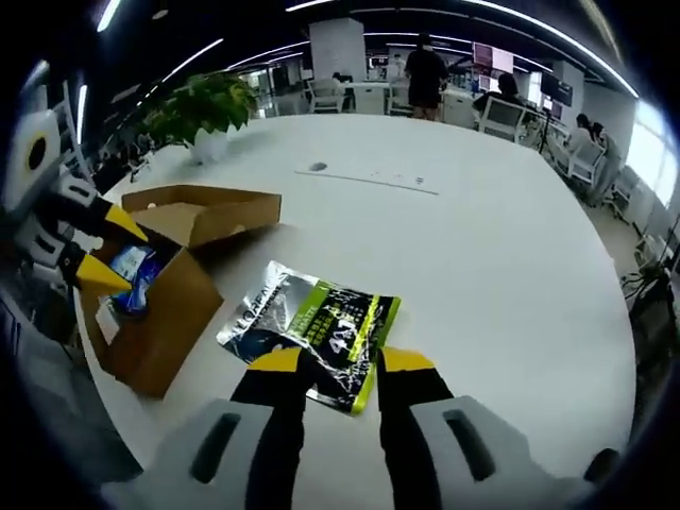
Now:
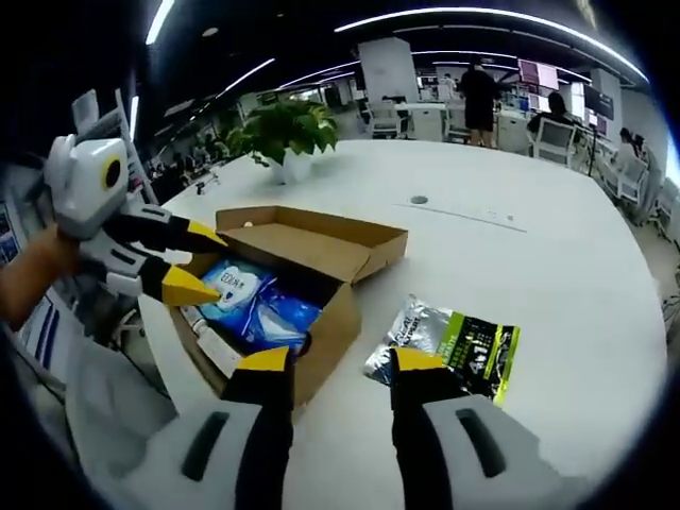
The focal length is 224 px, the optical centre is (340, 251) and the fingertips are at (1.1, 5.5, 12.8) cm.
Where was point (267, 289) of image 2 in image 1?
[146, 263]
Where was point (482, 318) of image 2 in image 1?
[355, 288]
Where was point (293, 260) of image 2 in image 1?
[155, 231]
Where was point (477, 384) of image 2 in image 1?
[339, 365]
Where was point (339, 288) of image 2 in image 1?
[177, 253]
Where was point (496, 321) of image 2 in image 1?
[373, 291]
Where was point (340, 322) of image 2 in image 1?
[185, 289]
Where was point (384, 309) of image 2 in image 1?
[247, 278]
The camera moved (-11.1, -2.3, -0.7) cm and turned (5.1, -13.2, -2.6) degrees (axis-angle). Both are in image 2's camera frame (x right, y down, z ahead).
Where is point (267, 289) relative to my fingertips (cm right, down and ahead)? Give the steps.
Same point in image 1: (146, 263)
Lens distortion: too large to triangulate
Depth by eye: about 27.9 cm
Right of the camera: about -9.6 cm
Down from the camera: about 5.0 cm
From the fingertips = (right, down, depth) - fingertips = (-9.6, 5.0, 27.9) - (1.1, 5.5, 12.8) = (-10.7, -0.5, 15.1) cm
If I closed now, would that point be between the fingertips? no
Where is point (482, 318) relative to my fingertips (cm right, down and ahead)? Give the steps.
Same point in image 1: (355, 288)
Lens distortion: too large to triangulate
Depth by eye: about 23.0 cm
Right of the camera: about 17.8 cm
Down from the camera: about 8.4 cm
From the fingertips = (right, down, depth) - fingertips = (17.8, 8.4, 23.0) - (1.1, 5.5, 12.8) = (16.7, 2.9, 10.2) cm
If I closed now, would that point be between the fingertips? no
